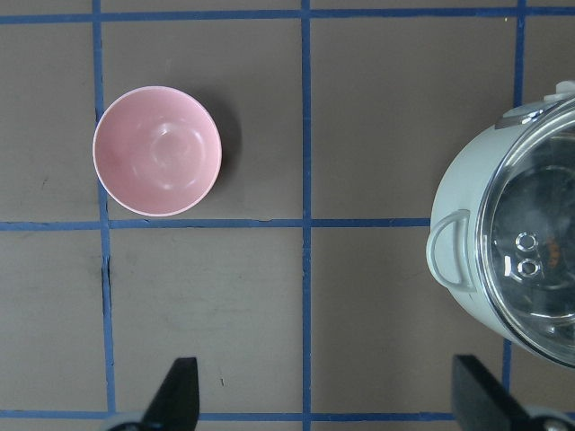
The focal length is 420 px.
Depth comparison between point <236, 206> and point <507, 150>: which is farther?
Point <236, 206>.

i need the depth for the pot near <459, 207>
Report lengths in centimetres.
38.7 centimetres.

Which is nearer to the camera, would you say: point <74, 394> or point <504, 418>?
Point <504, 418>.

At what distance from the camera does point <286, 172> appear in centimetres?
48.5 centimetres.

